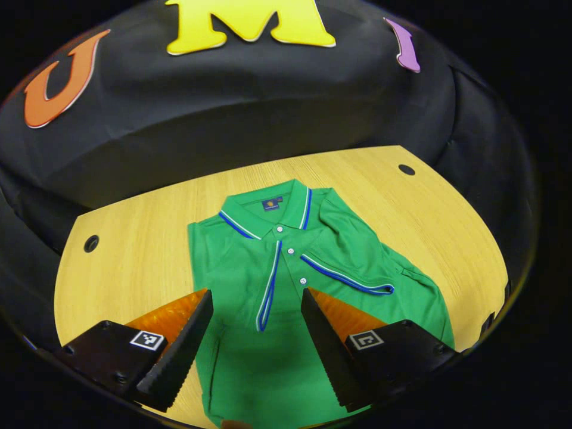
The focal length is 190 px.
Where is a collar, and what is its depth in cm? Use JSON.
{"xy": [253, 227], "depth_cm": 31.6}
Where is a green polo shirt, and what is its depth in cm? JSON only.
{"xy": [285, 242], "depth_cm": 29.0}
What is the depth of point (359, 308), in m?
0.201
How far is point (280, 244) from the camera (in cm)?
28.7
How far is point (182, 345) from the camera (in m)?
0.071
